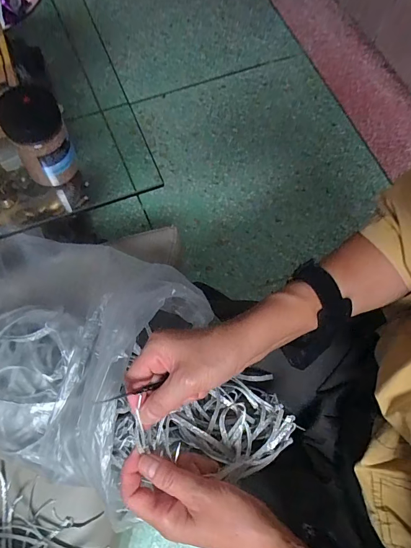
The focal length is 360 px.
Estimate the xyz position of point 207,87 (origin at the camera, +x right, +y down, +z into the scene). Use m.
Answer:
(0.000, -0.632, 1.356)

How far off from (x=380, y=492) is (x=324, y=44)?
163.4 cm

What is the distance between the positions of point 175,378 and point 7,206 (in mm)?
592

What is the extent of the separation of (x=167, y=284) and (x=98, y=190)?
80.8cm

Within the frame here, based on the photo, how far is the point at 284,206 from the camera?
1.125 meters

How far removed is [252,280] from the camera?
100.7 centimetres

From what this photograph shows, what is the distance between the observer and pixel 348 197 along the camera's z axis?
115.4 centimetres

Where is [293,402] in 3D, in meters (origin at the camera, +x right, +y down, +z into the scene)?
(0.109, 0.165, 0.447)

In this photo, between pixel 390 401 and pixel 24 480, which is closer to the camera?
pixel 390 401

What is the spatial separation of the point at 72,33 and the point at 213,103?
1.712 ft

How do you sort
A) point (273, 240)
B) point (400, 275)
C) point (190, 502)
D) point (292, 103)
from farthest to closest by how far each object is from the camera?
point (292, 103) → point (273, 240) → point (400, 275) → point (190, 502)

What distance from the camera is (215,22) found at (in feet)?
5.221

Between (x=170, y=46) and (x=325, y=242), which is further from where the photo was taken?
(x=170, y=46)

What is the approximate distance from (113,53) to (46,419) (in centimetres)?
131.3

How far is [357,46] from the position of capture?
147.4cm

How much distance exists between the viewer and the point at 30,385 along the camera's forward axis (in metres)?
0.375

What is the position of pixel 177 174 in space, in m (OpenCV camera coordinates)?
(-0.091, -0.292, 1.154)

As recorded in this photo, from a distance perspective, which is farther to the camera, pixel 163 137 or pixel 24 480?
pixel 163 137

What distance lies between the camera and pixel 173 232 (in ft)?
2.016

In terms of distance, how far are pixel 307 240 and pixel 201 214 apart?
1.017ft

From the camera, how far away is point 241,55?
147.5 cm

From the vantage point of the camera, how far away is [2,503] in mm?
415

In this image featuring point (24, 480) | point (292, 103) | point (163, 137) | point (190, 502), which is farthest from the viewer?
point (292, 103)
